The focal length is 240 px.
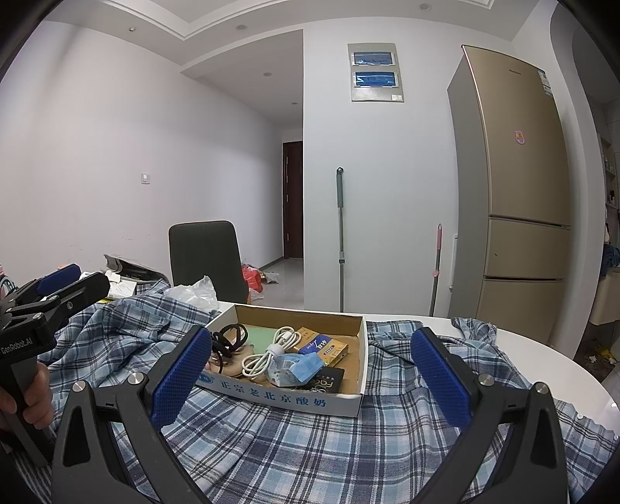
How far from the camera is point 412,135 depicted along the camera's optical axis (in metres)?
1.18

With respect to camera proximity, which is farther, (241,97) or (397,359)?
(241,97)

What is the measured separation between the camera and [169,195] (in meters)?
1.80

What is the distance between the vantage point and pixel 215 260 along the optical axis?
1.11m

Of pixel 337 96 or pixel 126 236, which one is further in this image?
pixel 126 236

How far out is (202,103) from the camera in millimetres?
1943

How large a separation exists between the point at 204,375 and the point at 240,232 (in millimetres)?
2908

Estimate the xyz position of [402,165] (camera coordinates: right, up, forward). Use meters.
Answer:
(0.546, 0.546, 1.237)

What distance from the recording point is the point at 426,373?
0.08 meters

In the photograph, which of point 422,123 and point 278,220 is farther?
point 278,220

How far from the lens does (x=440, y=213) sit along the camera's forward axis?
1223mm

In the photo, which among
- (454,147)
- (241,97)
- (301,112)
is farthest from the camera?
(301,112)

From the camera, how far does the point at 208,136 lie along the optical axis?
2167 millimetres

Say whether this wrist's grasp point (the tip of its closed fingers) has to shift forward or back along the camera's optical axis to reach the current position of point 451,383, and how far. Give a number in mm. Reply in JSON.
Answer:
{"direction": "back", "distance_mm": 66}

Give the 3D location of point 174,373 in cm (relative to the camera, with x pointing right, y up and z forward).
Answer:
(-4.8, -4.1, 6.9)

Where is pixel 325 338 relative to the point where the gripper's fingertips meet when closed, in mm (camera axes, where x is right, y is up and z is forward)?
(25, -86, 226)

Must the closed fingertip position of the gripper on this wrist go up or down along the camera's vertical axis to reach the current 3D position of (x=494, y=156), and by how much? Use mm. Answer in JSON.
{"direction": "up", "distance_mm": 450}

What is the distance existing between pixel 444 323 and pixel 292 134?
4.28 metres

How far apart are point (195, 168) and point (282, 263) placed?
240.4 cm

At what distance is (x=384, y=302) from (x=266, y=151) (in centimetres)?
309.5

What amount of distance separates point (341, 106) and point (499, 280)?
51.18 inches

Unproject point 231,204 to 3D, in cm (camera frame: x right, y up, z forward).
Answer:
(-95.1, 67.4, 276.2)

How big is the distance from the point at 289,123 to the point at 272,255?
2.35 metres

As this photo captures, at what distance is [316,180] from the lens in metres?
1.40

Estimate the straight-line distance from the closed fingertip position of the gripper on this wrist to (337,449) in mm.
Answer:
160

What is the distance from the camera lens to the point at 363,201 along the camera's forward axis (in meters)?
1.35

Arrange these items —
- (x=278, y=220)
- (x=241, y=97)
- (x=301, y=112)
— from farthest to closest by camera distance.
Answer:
(x=278, y=220) > (x=301, y=112) > (x=241, y=97)
